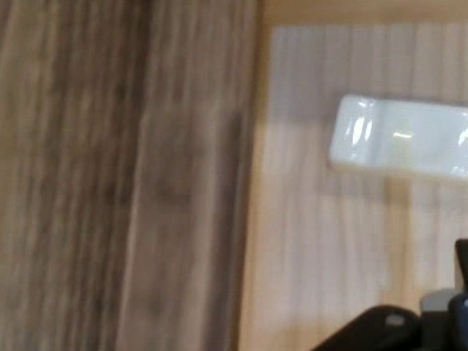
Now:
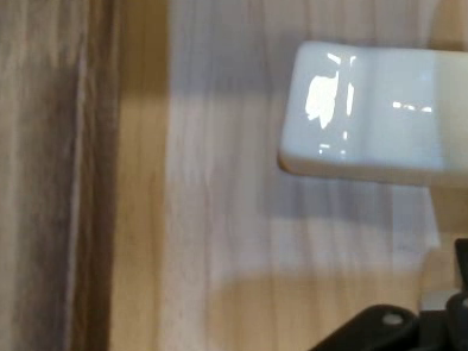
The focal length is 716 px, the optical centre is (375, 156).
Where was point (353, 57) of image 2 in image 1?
[373, 104]
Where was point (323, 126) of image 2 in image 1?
[354, 144]
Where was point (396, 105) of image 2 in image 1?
[397, 133]
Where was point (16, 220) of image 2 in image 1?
[215, 178]
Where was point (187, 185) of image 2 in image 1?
[274, 175]
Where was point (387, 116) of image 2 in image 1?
[392, 139]
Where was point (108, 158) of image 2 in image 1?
[253, 153]
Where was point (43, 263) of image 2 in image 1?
[227, 196]
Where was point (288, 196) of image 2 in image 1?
[332, 184]
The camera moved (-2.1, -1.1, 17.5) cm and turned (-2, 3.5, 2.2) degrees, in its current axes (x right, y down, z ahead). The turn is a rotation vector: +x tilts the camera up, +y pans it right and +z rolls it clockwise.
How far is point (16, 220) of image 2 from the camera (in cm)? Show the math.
Match in image 1: (215, 178)
Lens distortion: too large to triangulate
Depth ≈ 14.1 cm
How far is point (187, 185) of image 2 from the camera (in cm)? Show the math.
Match in image 1: (274, 175)
Lens distortion: small
Without the rotation = (274, 175) rotated by (2, -3.5, -2.2) degrees = (229, 155)
Shift in x = 229 - 187 = 42 px
Pixels from centre = 229 - 375 = -146 px
Depth = (focal length × move right - pixels from centre × move ahead) / shift = (716 × (-2.1) - (-146) × 17.5) / 42 = (-1503.6 - (-2555)) / 42 = 1051.4 / 42 = 25.0 cm
